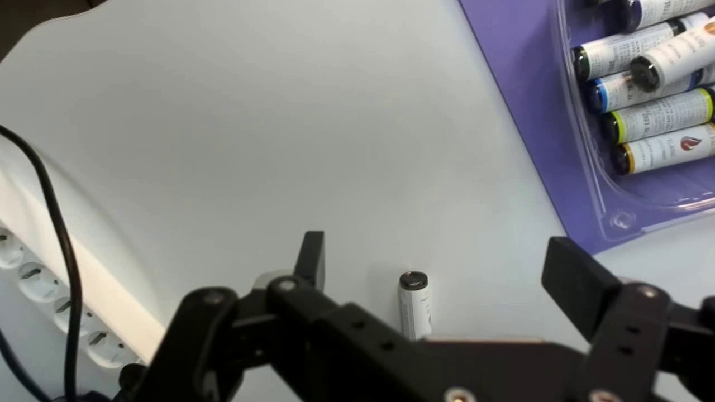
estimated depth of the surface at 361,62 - 306 mm
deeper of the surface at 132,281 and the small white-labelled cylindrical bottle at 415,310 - the surface at 132,281
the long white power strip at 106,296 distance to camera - 377 mm
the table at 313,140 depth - 328 mm
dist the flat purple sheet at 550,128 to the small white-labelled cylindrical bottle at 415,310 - 174 mm
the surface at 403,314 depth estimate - 347 mm
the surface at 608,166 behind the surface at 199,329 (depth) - 209 mm
